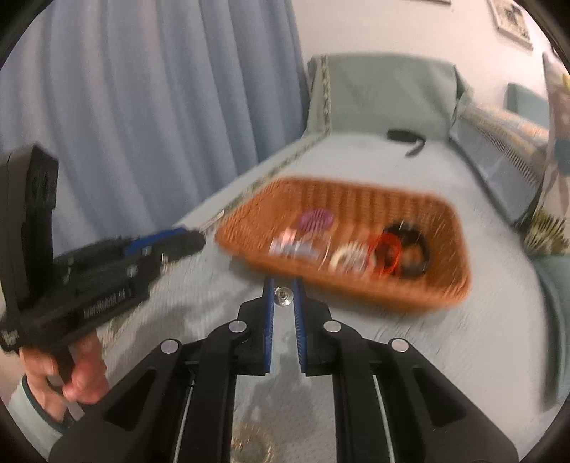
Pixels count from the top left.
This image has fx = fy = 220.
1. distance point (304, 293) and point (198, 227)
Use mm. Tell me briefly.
That's roughly 379 millimetres.
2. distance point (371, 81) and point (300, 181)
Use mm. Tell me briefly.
That's roughly 890 millimetres.
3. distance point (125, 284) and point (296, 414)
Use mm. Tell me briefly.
That's roughly 169 millimetres.
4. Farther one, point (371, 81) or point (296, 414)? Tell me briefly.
Point (371, 81).
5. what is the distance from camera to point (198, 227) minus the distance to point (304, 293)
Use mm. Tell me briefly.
327 millimetres.
